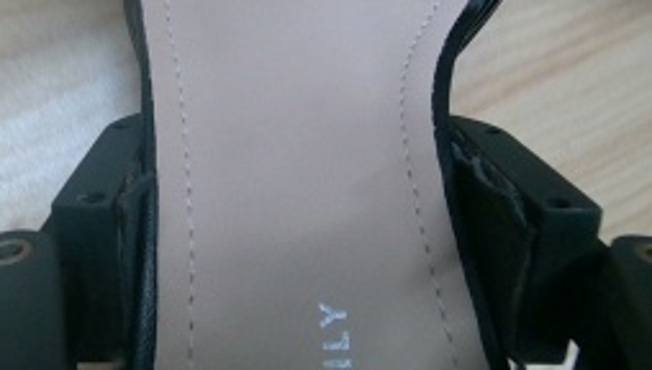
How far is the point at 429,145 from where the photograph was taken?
91 millimetres

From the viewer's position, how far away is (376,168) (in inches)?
3.51

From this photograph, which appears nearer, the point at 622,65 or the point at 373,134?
the point at 373,134

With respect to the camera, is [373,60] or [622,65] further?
[622,65]

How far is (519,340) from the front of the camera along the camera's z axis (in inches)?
3.33

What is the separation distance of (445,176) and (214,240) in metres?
0.038

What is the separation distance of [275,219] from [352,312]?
1.8cm

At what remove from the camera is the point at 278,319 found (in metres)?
0.080

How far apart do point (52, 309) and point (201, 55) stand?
0.048m

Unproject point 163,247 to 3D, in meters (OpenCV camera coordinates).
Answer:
(-0.024, 0.009, 0.081)

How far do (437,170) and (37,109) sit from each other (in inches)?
3.72

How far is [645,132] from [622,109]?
0.010 m

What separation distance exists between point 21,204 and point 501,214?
0.335ft

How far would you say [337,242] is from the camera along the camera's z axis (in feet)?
0.278

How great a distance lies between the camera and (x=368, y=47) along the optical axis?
0.094m

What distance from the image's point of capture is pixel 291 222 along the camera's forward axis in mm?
85

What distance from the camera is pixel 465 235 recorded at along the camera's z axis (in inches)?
3.49

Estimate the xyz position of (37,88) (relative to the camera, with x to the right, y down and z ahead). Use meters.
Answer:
(-0.069, -0.023, 0.126)

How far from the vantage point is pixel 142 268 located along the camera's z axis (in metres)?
0.080

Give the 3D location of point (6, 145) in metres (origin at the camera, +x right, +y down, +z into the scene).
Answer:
(-0.075, -0.009, 0.122)
